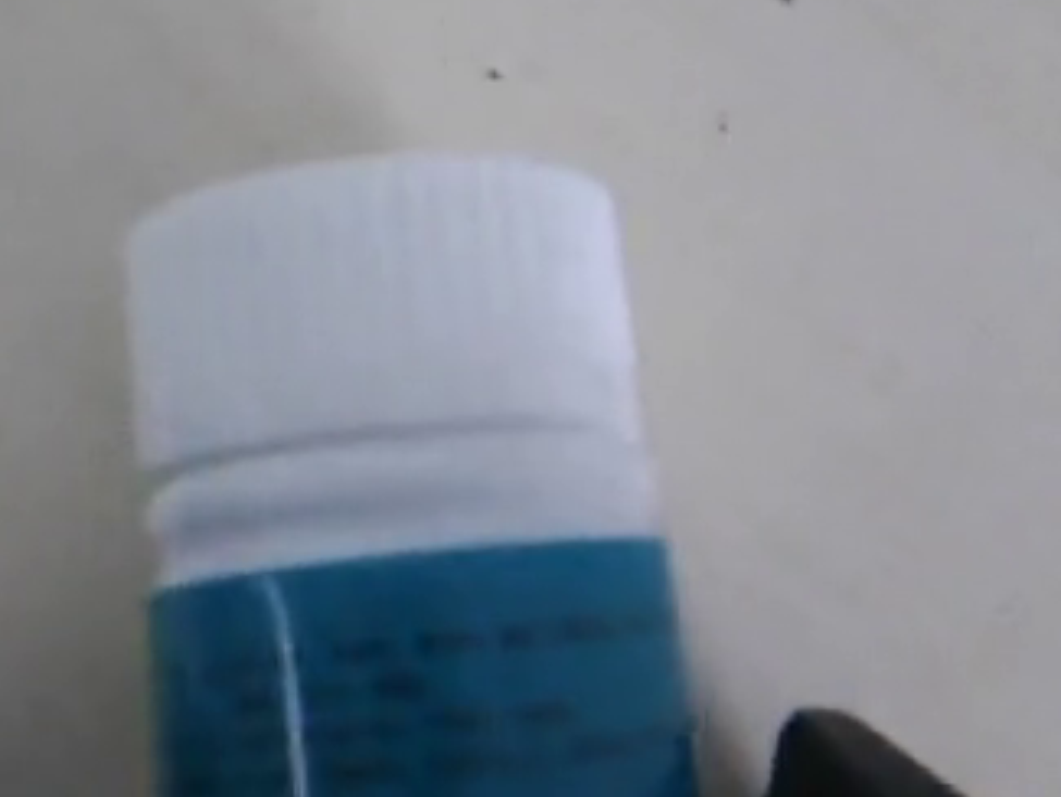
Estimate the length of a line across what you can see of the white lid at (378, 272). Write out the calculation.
True span ≈ 1.8 cm
Endpoints: (372, 162), (388, 429)
Apparent span = sqrt((388 - 372)^2 + (429 - 162)^2) = 267 px
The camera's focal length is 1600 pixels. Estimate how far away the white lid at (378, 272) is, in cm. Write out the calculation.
Distance = focal length * true span / apparent span = 1600 * 1.8 / 267 = 10.8 cm
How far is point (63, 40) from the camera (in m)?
0.146
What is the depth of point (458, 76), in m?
0.145
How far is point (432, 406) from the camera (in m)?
0.104
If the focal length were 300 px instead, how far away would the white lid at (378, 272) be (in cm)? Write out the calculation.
Distance = focal length * true span / apparent span = 300 * 1.8 / 267 = 2.0 cm
